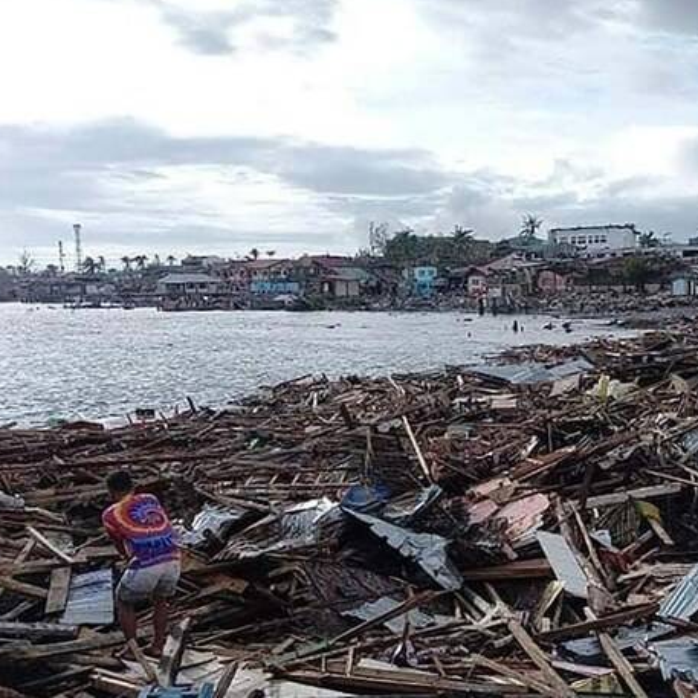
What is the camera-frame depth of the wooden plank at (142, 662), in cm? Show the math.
Edges: (129, 639), (155, 683)
Real span parallel to the image plane ≈ 33.8 cm
Span in pixels = √((155 − 129)² + (683 − 639)²) = 51 px
Focal length ≈ 910 px
Depth = focal length × real span ÷ span in pixels = 910 × 33.8 ÷ 51 = 603.1 cm
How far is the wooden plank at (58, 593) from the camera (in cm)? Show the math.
Edges: (62, 566), (53, 615)
Real span parallel to the image plane ≈ 39.3 cm
Span in pixels = √((62 − 53)² + (615 − 566)²) = 50 px
Depth = focal length × real span ÷ span in pixels = 910 × 39.3 ÷ 50 = 715.3 cm
